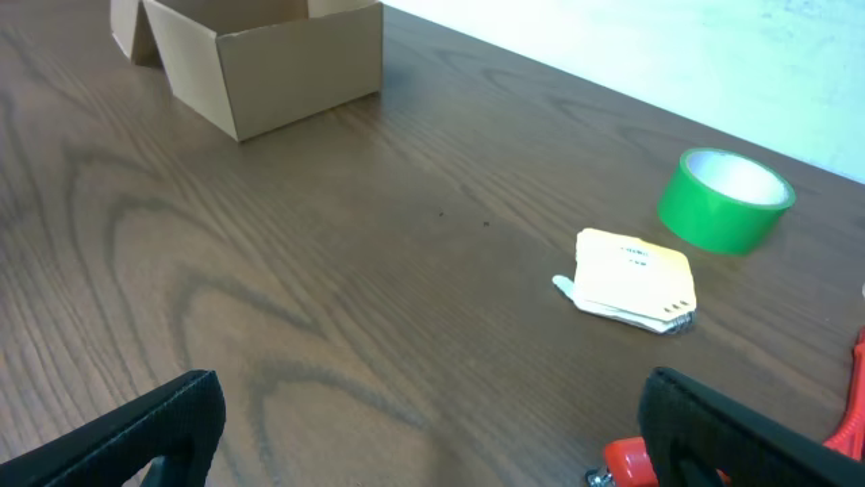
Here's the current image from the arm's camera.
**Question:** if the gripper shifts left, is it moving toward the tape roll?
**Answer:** Nope.

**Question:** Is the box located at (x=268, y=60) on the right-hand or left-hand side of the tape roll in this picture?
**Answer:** left

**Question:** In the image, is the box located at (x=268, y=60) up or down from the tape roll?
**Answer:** up

